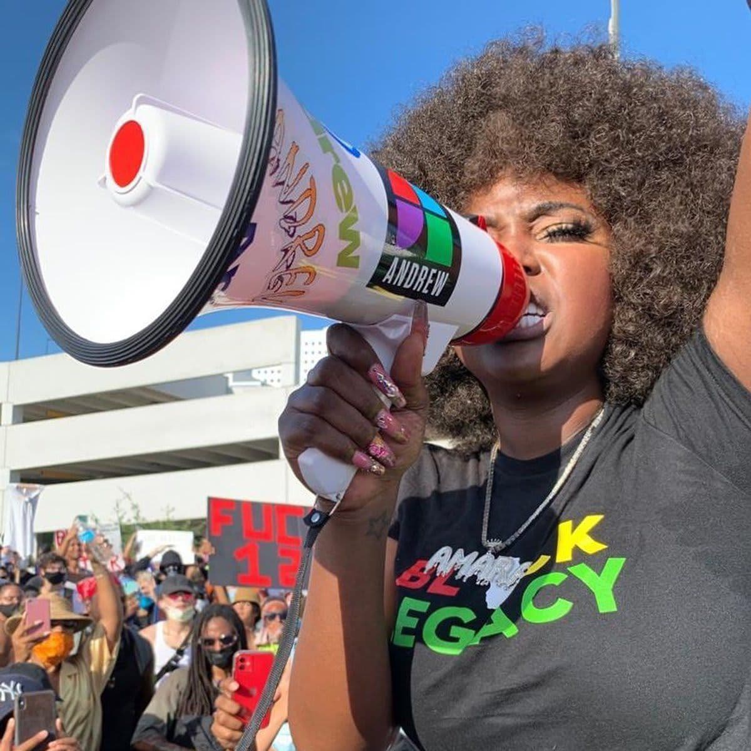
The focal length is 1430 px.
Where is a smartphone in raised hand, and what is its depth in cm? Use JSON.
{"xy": [251, 679], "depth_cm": 300.0}
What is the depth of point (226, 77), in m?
1.827
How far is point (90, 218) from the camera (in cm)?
193.2
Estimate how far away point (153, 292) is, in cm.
184.5
